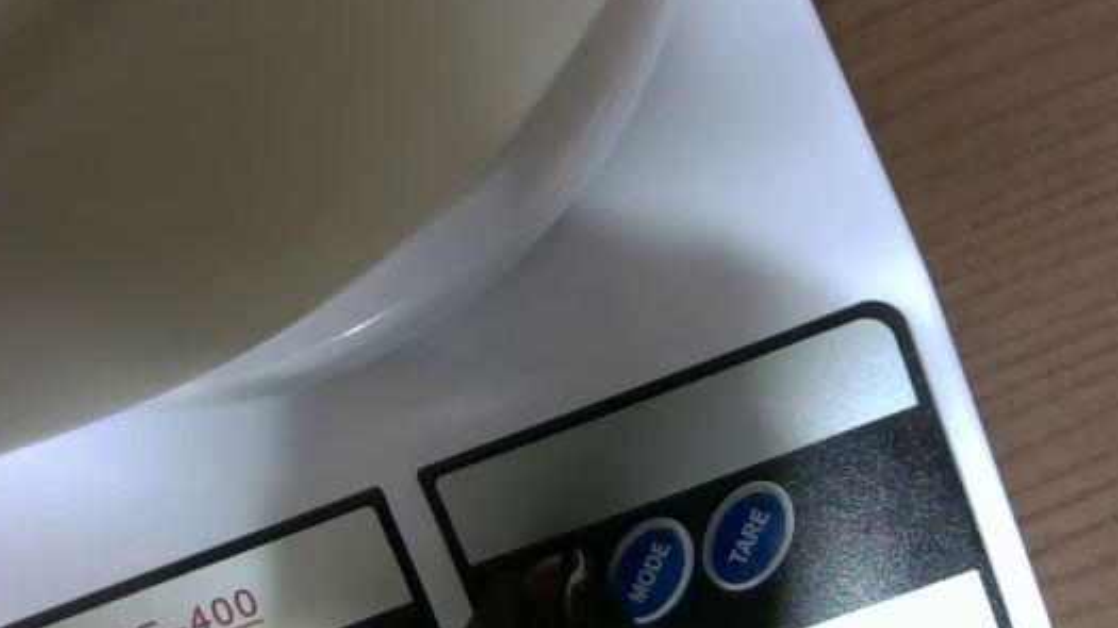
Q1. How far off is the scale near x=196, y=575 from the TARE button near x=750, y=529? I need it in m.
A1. About 0.08 m, straight-line.

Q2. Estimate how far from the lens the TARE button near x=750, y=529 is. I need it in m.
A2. About 0.09 m.

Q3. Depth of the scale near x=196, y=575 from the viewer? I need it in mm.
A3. Approximately 97 mm.

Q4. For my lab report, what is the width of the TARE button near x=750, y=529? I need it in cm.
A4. Approximately 1 cm.

